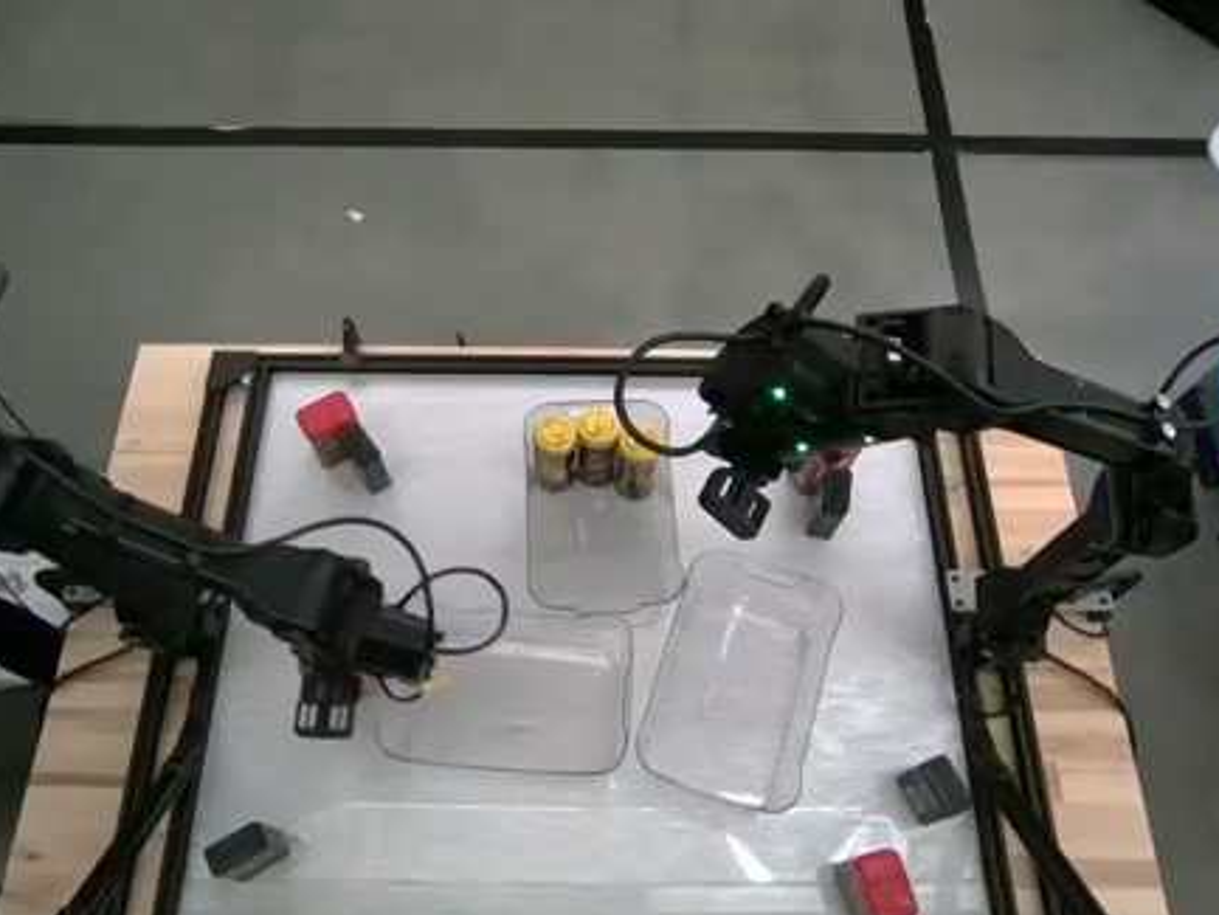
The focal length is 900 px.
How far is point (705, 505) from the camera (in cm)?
67.7
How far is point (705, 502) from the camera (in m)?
0.68
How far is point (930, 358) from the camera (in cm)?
56.2
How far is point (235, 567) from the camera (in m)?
0.70
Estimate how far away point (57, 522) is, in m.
0.65
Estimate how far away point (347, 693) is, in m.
0.88
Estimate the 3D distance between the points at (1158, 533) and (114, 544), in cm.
77.5
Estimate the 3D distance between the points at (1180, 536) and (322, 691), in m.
0.74
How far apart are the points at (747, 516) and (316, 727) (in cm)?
45.9
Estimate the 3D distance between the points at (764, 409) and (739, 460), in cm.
5.1
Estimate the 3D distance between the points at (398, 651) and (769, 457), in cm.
35.4
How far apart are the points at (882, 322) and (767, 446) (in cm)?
13.3
